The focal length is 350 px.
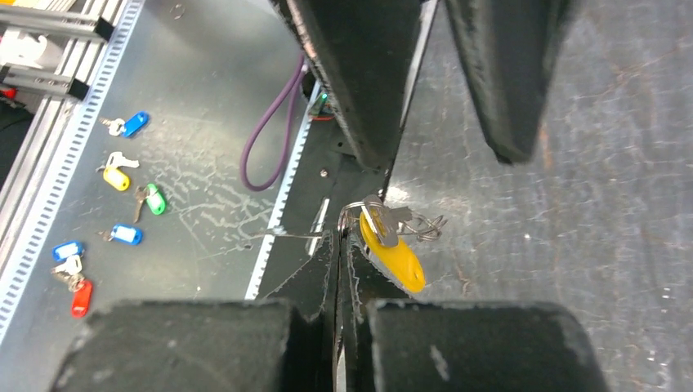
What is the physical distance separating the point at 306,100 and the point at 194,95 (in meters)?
0.174

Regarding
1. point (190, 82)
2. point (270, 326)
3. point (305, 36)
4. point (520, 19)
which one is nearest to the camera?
point (270, 326)

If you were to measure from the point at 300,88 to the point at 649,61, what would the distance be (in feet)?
1.323

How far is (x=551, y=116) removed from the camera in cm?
39.6

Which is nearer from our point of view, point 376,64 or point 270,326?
point 270,326

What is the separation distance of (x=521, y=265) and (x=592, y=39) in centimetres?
27.5

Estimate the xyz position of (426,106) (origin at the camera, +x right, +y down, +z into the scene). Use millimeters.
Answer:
(101, -111, 432)

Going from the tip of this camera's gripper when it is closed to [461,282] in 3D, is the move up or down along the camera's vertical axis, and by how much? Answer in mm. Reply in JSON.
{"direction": "down", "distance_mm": 75}

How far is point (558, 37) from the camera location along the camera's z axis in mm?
83

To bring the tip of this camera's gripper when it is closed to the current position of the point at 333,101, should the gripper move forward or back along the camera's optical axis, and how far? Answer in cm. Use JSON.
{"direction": "back", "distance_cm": 4.1}

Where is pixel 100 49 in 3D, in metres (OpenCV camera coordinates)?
(-0.398, -0.241, 0.570)

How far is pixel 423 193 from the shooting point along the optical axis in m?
0.410

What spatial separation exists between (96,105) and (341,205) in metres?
0.431

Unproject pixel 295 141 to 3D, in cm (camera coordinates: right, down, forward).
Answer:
(-6.4, -7.2, 45.6)

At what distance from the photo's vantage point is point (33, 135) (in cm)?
56.6

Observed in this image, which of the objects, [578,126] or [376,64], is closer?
[376,64]

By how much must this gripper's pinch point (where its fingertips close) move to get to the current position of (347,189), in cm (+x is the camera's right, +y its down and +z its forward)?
(0.5, -2.6, 27.8)

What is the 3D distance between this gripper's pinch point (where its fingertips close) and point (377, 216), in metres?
0.018

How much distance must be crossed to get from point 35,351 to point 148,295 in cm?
18.5

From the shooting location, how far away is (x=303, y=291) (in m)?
0.083

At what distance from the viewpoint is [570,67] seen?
0.403 meters

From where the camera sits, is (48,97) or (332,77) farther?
(48,97)

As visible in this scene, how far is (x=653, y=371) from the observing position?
328mm

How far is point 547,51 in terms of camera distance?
8.1cm

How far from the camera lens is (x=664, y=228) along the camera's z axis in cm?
35.0

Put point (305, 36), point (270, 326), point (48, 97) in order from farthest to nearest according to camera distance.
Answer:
point (48, 97), point (305, 36), point (270, 326)

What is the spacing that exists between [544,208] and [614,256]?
0.079 metres
